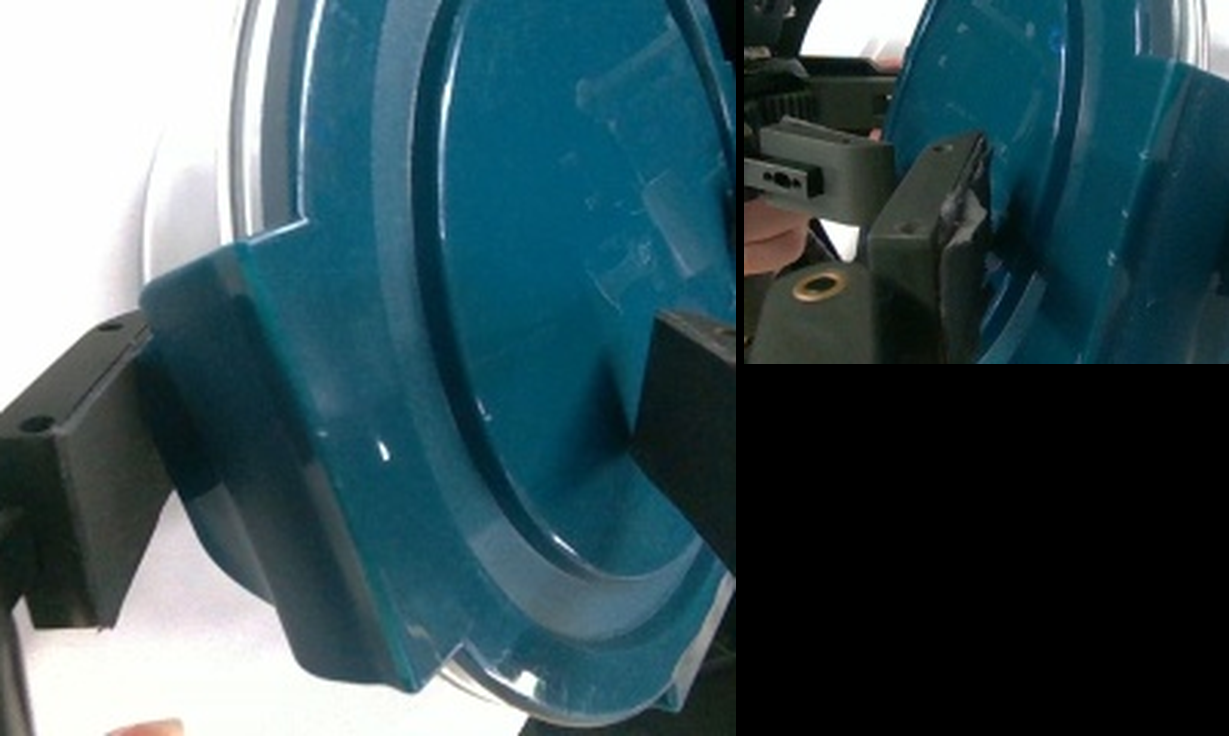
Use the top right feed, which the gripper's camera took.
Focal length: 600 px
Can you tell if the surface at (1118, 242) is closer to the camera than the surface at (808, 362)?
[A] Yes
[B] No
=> [B] No
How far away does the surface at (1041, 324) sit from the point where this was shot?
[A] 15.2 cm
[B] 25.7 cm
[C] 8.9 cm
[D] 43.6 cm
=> [C] 8.9 cm
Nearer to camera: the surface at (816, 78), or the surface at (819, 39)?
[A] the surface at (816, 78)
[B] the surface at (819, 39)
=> [A] the surface at (816, 78)
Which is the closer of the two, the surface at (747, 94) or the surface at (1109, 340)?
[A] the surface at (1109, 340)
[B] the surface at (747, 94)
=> [A] the surface at (1109, 340)
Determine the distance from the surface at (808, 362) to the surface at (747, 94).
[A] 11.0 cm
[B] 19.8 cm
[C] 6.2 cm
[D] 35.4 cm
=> [B] 19.8 cm
